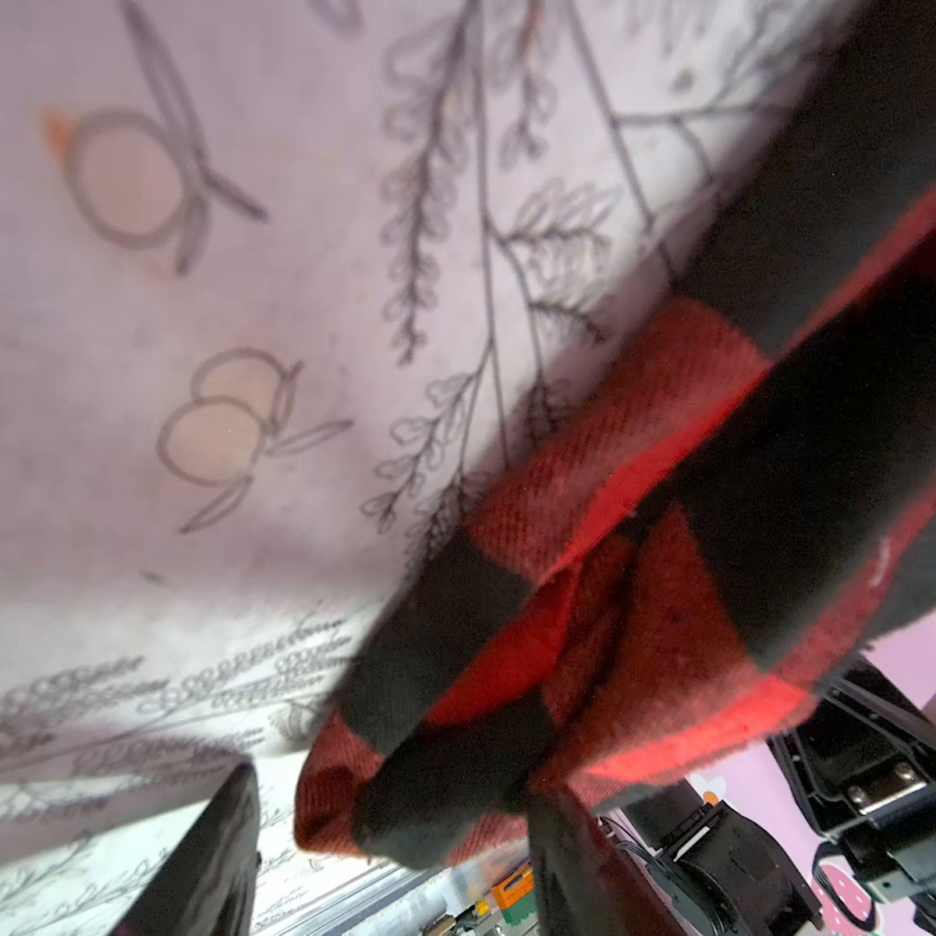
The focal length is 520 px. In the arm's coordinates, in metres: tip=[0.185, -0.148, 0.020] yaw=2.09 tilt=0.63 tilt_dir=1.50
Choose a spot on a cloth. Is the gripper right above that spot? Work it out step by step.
Cloth: at (664, 651)
Where the gripper would land: (394, 788)
Gap right in the picture ≈ 0.035 m
Gap up in the picture ≈ 0.037 m
Picture right, in the arm's axes = (cos(yaw), sin(yaw)) = (cos(2.09), sin(2.09)) = (-0.496, 0.868)
Picture up, in the arm's axes = (-sin(yaw), cos(yaw)) = (-0.868, -0.496)
Move = gap right × picture right + gap up × picture up = 0.035 × (-0.496, 0.868) + 0.037 × (-0.868, -0.496) = (-0.049, 0.012) m
Target = tip + move = (0.185, -0.148) + (-0.049, 0.012) = (0.136, -0.136) m
Length of the move = √((-0.049)² + 0.012²) = 0.050 m
Lined up (within 0.02 m)? 0.050 ≥ 0.02, so no
